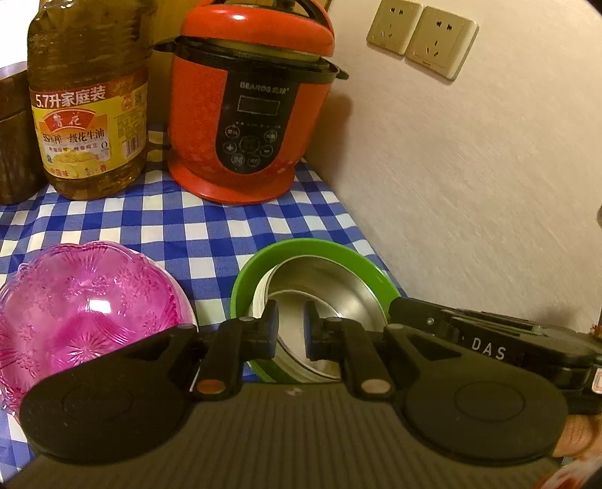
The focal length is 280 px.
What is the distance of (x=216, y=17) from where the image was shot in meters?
0.219

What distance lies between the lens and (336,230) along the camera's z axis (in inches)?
15.70

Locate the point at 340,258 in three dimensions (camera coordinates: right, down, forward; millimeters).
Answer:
(45, 20, 261)

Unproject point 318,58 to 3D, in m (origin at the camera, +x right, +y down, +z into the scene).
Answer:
(0.032, -0.222, 0.295)

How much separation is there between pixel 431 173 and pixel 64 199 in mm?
486

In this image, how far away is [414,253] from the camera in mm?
342

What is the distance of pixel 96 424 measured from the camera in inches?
1.50

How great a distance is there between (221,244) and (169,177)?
0.468ft

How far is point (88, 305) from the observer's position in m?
0.204

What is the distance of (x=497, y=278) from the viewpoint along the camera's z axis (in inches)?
9.46

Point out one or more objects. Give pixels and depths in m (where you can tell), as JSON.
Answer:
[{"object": "wall", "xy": [470, 188], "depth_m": 0.261}, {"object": "pink glass bowl", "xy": [82, 312]}, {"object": "steel bowl", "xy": [331, 290], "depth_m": 0.240}, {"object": "green bowl", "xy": [312, 250], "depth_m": 0.255}, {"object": "large oil bottle", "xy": [90, 113], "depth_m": 0.223}, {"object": "white bowl", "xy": [260, 301]}]

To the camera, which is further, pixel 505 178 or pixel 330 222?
pixel 330 222

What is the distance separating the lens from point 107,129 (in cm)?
25.2

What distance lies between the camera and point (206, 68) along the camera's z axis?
0.240 m

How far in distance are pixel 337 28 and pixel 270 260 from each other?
0.436m

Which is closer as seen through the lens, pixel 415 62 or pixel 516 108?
pixel 516 108

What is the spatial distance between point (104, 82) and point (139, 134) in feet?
0.337

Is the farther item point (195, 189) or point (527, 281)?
point (195, 189)
